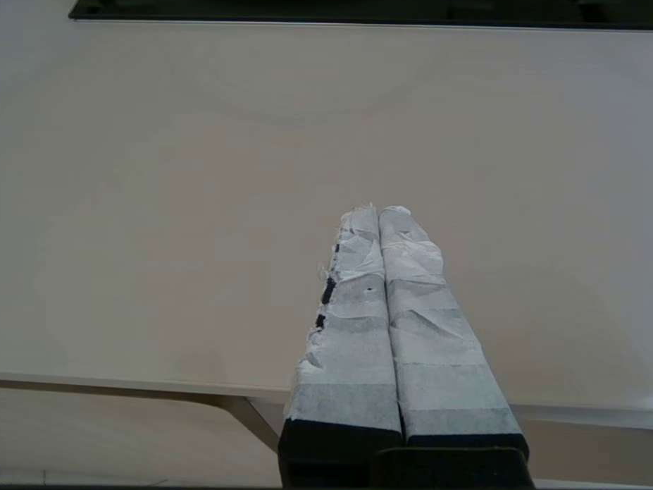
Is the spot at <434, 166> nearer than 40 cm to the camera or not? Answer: yes
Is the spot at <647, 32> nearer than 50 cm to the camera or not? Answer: yes
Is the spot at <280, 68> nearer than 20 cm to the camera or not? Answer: no
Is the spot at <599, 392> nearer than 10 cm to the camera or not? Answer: no
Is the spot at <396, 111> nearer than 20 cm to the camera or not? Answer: no
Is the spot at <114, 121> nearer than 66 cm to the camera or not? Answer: yes
